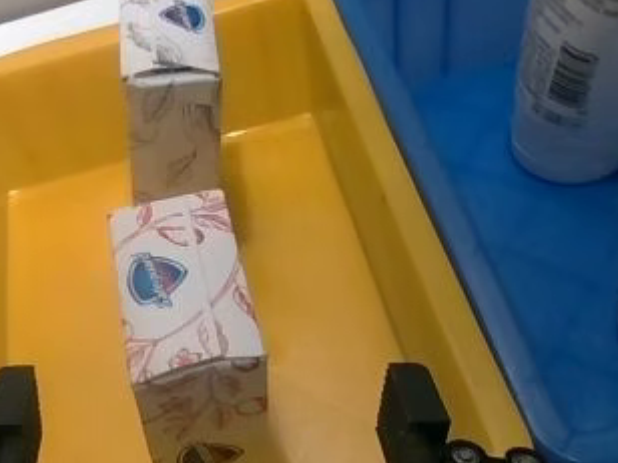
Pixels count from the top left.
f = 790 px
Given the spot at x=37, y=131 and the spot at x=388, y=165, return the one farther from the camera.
the spot at x=37, y=131
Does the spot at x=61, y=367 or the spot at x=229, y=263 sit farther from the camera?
The farther one is the spot at x=61, y=367.
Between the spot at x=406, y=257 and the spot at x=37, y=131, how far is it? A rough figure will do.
Straight line: 193 millimetres.
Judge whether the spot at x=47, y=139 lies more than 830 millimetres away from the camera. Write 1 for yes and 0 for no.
0
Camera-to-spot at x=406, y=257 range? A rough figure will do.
About 262 millimetres.
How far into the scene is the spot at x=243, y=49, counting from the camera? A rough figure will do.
Roughly 364 millimetres.
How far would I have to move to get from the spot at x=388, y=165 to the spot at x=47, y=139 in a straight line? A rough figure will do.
That's roughly 172 millimetres.
